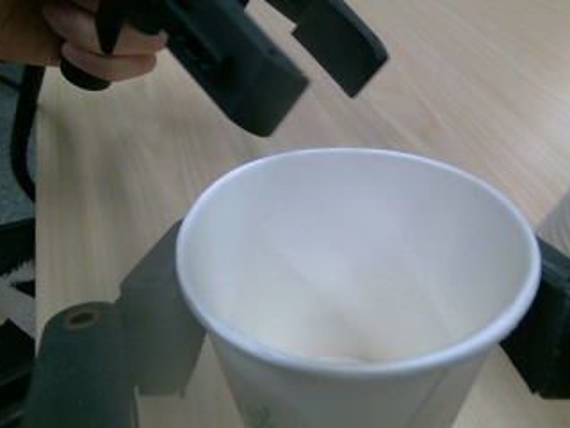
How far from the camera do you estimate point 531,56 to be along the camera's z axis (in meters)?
0.333

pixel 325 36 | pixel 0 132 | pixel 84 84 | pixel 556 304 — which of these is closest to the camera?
pixel 556 304

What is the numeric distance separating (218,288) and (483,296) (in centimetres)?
5.4

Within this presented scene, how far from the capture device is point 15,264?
1.115 ft

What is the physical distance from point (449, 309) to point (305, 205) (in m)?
0.041

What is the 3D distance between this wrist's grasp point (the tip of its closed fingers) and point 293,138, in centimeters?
16.7

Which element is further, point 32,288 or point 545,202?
point 32,288

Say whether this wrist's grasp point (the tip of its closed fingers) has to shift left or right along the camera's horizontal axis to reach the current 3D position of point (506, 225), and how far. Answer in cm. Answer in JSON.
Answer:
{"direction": "right", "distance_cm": 2.7}

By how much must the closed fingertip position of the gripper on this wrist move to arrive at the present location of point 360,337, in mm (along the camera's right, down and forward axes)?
(7, 30, 1)

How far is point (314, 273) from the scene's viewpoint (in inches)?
3.99

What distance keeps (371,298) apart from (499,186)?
7.05 inches

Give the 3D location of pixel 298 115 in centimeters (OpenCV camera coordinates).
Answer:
(1.0, -7.2, 28.3)

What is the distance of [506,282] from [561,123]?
0.901ft

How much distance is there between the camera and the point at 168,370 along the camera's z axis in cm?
7.3

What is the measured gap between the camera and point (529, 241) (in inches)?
2.61

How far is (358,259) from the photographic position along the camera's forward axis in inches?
3.85

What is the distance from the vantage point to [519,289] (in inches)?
2.46

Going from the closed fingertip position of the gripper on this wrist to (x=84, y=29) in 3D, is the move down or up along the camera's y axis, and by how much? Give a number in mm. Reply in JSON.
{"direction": "up", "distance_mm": 84}

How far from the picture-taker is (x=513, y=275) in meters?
0.068

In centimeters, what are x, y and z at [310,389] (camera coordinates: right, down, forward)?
(0.4, 2.5, 5.4)

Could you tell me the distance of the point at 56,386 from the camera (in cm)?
5.2

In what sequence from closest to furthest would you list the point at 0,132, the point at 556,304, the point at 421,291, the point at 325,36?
the point at 556,304
the point at 421,291
the point at 325,36
the point at 0,132

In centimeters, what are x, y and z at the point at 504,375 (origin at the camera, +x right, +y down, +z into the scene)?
(9.8, 7.2, 16.6)

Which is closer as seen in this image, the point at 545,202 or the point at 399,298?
the point at 399,298

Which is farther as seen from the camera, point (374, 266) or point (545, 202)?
point (545, 202)

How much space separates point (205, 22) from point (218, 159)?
0.494ft

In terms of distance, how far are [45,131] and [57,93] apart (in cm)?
4.3
